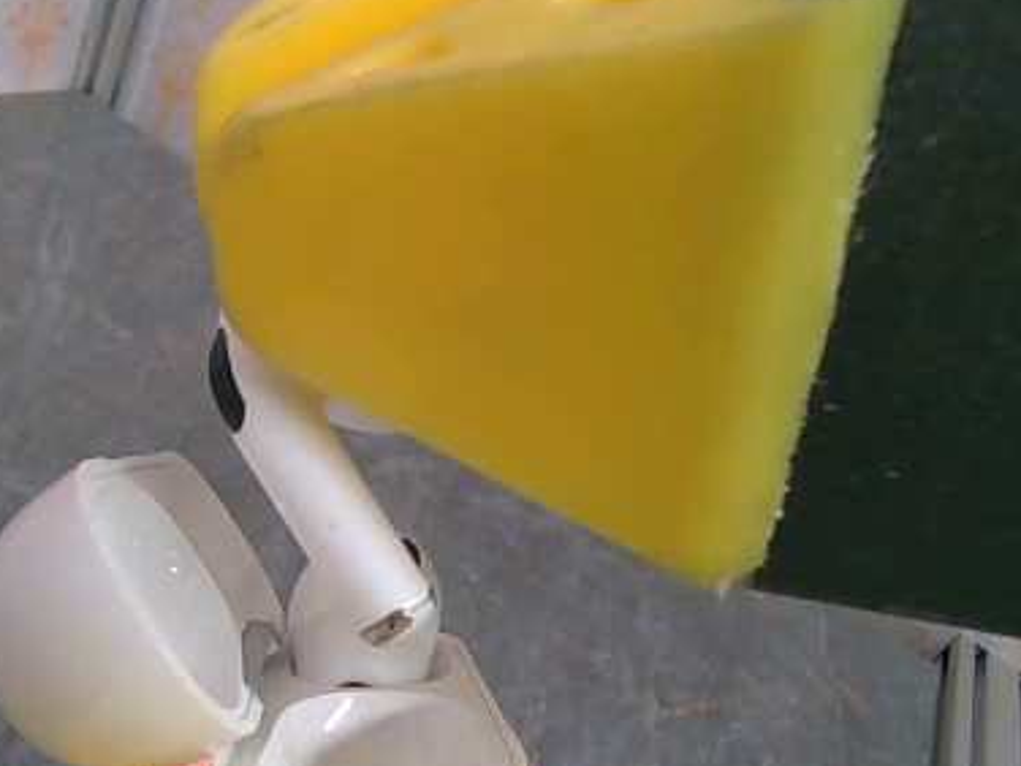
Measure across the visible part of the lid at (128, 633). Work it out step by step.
True size ≈ 1.9 cm
Endpoints: (55, 487), (191, 759)
Size in pixels = √((191 - 55)² + (759 - 487)²) = 304 px
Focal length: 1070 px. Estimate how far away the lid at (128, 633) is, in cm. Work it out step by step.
Depth = focal length · true size / size in pixels = 1070 · 1.9 / 304 = 6.7 cm
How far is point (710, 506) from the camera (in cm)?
5.9
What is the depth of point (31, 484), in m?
0.439
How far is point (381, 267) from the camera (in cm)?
6.3
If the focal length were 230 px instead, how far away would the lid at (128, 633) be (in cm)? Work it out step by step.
Depth = focal length · true size / size in pixels = 230 · 1.9 / 304 = 1.4 cm
